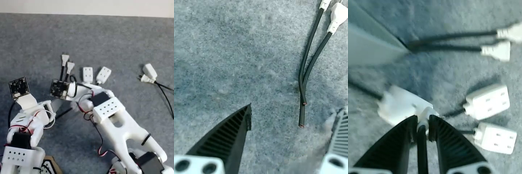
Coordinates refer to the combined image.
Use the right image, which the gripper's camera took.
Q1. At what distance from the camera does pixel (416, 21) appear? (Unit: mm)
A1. 162 millimeters.

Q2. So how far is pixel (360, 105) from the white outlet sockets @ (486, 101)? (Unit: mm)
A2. 134 millimeters.

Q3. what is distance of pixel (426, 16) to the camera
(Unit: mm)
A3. 164 millimeters.

